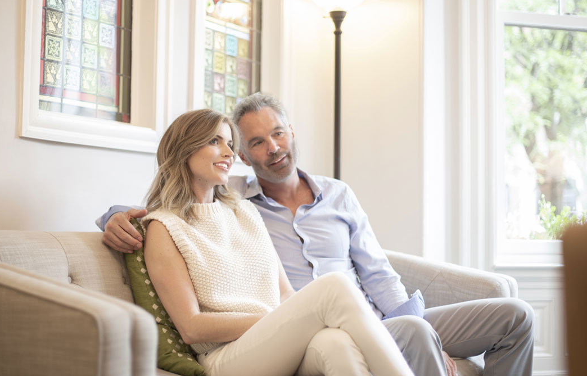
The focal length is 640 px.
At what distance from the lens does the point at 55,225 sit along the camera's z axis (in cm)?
206

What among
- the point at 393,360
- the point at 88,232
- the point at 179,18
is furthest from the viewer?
the point at 179,18

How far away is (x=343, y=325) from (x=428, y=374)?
1.03 ft

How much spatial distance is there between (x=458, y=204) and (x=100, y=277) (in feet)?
6.66

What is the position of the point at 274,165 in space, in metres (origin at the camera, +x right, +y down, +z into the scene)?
(-0.07, -0.08, 2.25)

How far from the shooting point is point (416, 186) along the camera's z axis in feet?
10.1

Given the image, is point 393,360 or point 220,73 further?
point 220,73

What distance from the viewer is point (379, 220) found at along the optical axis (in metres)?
3.16

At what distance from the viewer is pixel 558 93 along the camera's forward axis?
351cm

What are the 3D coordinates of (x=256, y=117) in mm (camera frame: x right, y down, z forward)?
(-132, -255, 2284)

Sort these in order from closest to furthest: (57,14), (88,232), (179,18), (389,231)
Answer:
(88,232)
(57,14)
(179,18)
(389,231)

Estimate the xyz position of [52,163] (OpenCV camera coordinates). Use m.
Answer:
(-0.78, -0.08, 2.04)

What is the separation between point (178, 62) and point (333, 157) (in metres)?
1.04

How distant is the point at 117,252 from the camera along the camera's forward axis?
72.1 inches

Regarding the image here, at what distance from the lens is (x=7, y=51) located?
1.91 m

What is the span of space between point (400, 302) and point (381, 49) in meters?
1.51

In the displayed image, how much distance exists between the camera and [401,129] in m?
3.13

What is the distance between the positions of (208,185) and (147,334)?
842 mm

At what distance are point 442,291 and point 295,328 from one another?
0.90 metres

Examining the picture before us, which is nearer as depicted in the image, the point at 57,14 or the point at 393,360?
the point at 393,360

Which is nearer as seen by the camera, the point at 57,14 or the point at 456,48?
the point at 57,14

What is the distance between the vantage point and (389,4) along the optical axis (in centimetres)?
318

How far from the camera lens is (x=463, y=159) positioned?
10.6ft
